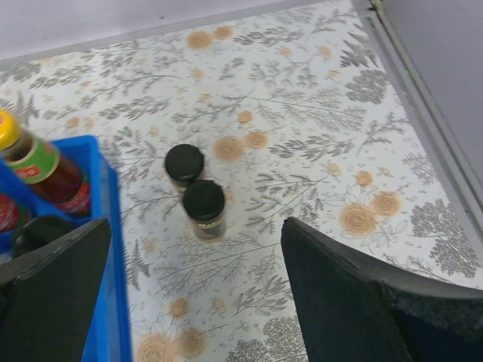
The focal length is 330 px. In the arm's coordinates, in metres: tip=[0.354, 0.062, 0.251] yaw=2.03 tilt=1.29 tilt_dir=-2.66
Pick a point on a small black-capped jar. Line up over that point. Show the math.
Small black-capped jar: at (204, 199)
Going straight down, the gripper lands at: (218, 286)
Error right in the image ≈ -0.006 m
Error up in the image ≈ 0.067 m
Image right, in the arm's axes = (cos(yaw), sin(yaw)) = (cos(2.03), sin(2.03)) = (-0.443, 0.896)
Image up, in the arm's axes = (-sin(yaw), cos(yaw)) = (-0.896, -0.443)
Move = error right * image right + error up * image up = -0.006 * (-0.443, 0.896) + 0.067 * (-0.896, -0.443) = (-0.057, -0.035) m
Goal = tip + move = (0.354, 0.062) + (-0.057, -0.035) = (0.297, 0.027) m
Distance to move = sqrt((-0.057)^2 + (-0.035)^2) = 0.067 m
Lined up before moving (within 0.02 m)? 0.067 >= 0.02, so no
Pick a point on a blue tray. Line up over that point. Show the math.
Blue tray: at (106, 347)
Going straight down, the gripper lands at: (218, 286)
Error right in the image ≈ -0.095 m
Error up in the image ≈ -0.059 m
Image right, in the arm's axes = (cos(yaw), sin(yaw)) = (cos(2.03), sin(2.03)) = (-0.443, 0.896)
Image up, in the arm's axes = (-sin(yaw), cos(yaw)) = (-0.896, -0.443)
Move = error right * image right + error up * image up = -0.095 * (-0.443, 0.896) + (-0.059) * (-0.896, -0.443) = (0.095, -0.059) m
Goal = tip + move = (0.354, 0.062) + (0.095, -0.059) = (0.449, 0.003) m
Distance to move = sqrt(0.095^2 + (-0.059)^2) = 0.112 m
Lined up before moving (within 0.02 m)? 0.112 >= 0.02, so no
